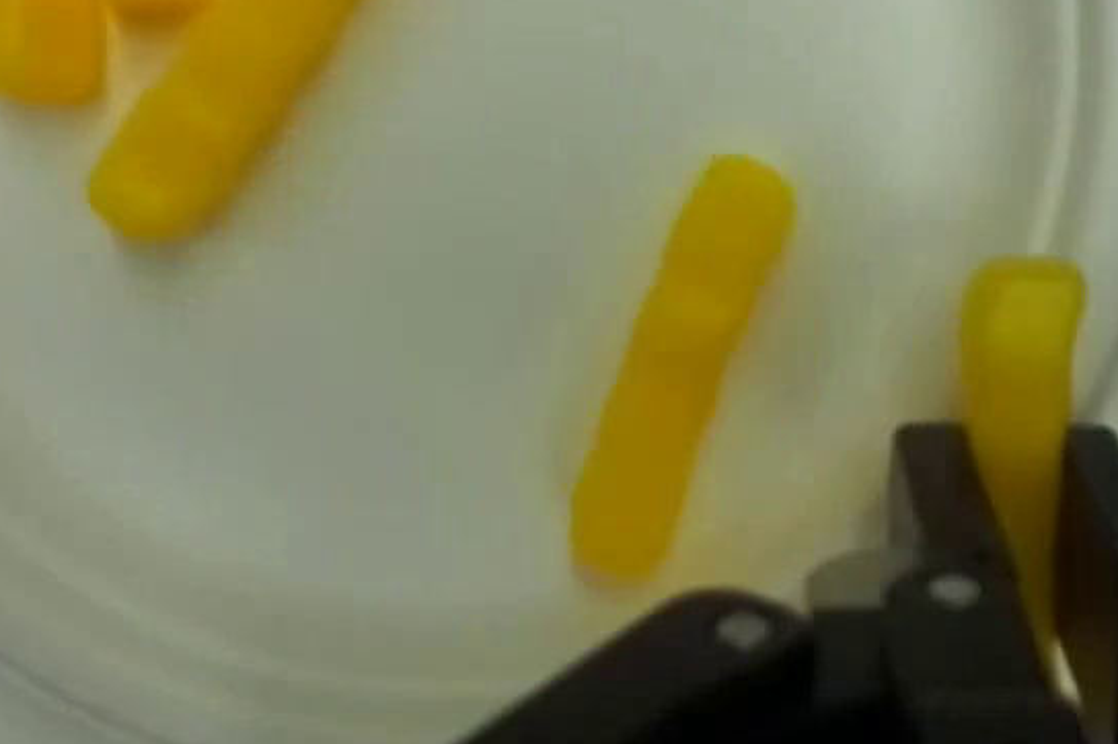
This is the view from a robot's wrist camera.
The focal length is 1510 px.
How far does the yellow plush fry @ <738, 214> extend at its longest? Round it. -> Roughly 5 cm
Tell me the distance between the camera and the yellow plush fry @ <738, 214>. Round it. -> Roughly 18 cm
